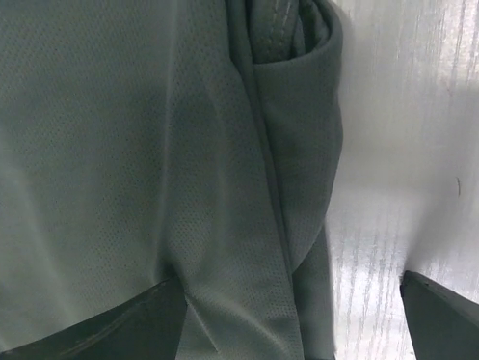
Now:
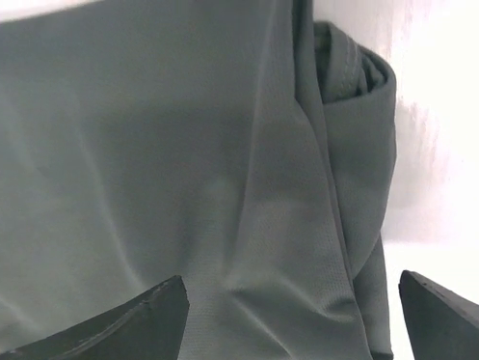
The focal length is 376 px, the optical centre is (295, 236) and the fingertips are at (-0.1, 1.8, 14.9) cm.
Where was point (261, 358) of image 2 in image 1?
[192, 353]
